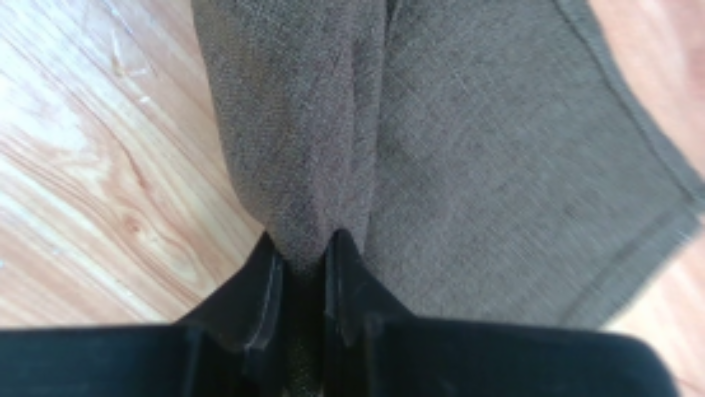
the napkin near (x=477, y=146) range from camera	6.7 inches
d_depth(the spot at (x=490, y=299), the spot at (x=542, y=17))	1.1 inches
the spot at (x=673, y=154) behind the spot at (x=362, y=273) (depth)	3.7 inches
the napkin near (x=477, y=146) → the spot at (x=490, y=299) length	2.4 inches
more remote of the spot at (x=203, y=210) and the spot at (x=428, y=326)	the spot at (x=203, y=210)
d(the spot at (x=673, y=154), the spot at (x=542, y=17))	3.4 inches
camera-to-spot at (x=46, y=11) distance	4.7 inches
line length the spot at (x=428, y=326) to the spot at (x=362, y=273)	2.9 inches
